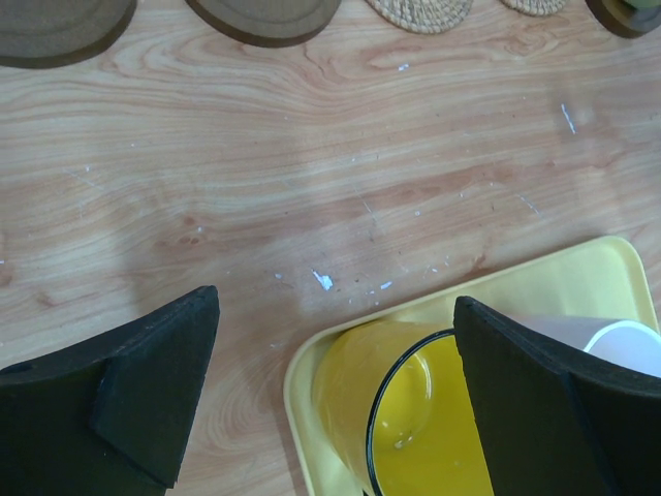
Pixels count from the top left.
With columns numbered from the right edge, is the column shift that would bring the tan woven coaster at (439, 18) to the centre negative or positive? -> positive
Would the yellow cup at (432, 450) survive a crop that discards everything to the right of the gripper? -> no
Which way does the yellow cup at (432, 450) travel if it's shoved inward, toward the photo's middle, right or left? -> left
